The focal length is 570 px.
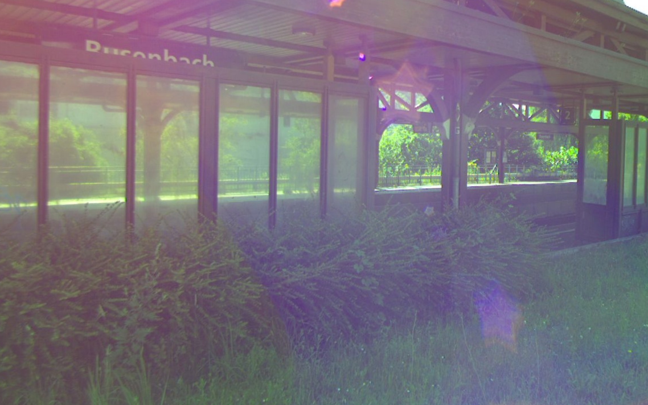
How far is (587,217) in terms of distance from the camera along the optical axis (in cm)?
1050

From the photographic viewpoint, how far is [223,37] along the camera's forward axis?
689 centimetres

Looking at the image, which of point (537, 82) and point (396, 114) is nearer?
point (537, 82)

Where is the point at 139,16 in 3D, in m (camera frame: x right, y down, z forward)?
(-1.78, -1.76, 5.73)

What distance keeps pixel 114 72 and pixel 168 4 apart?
43.7 inches

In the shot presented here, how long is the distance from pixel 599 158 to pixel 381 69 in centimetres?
463

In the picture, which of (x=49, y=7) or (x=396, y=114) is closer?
(x=49, y=7)

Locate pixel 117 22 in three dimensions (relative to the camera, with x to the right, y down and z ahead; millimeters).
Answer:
(-2177, -1858, 6281)

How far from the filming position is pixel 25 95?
4.42m

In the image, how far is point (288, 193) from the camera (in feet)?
18.5

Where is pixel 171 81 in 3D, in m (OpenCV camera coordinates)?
(-1.23, -0.97, 4.82)

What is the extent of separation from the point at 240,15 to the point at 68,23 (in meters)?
1.53

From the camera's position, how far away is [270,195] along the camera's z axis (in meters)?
5.44

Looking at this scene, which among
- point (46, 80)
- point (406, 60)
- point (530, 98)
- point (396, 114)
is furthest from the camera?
point (396, 114)

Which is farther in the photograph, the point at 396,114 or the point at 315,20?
the point at 396,114

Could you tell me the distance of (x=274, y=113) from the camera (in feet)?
17.7

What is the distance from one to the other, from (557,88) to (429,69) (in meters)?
4.00

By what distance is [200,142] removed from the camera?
502 cm

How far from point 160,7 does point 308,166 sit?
6.60 ft

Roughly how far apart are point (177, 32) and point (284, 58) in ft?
6.59

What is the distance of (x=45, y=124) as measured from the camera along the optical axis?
4.34 metres

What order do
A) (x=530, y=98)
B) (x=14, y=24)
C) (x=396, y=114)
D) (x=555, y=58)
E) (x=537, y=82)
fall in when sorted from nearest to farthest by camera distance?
1. (x=14, y=24)
2. (x=555, y=58)
3. (x=537, y=82)
4. (x=530, y=98)
5. (x=396, y=114)

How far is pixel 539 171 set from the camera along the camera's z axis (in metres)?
35.4
